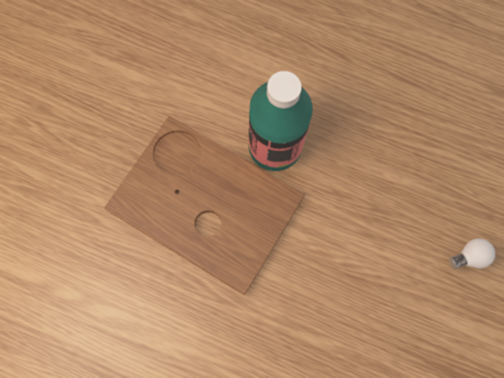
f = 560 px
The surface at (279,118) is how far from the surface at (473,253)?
0.252 m

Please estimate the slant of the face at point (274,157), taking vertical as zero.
0 deg

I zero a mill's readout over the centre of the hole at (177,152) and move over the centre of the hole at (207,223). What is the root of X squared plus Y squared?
0.088 m

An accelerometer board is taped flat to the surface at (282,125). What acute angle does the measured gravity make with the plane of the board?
31 deg

